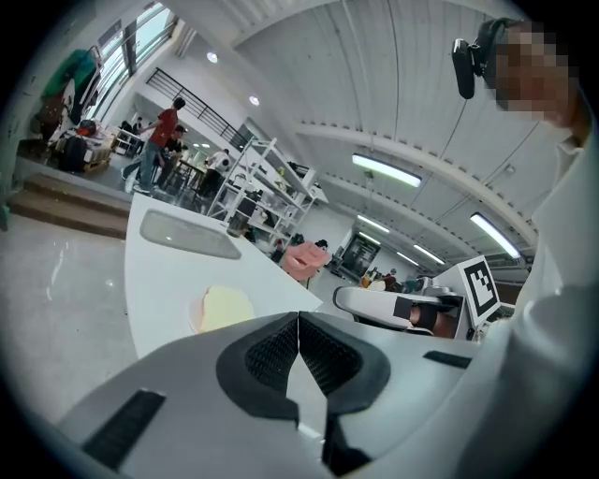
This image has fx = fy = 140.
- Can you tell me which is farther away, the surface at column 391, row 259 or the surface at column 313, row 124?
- the surface at column 391, row 259
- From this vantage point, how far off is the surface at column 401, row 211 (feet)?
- 10.2 ft
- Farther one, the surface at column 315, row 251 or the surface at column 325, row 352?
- the surface at column 315, row 251
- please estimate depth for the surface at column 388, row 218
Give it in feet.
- 13.5 ft
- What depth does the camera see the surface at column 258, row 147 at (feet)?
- 6.7 ft
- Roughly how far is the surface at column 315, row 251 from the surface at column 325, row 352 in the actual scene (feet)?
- 9.0 ft
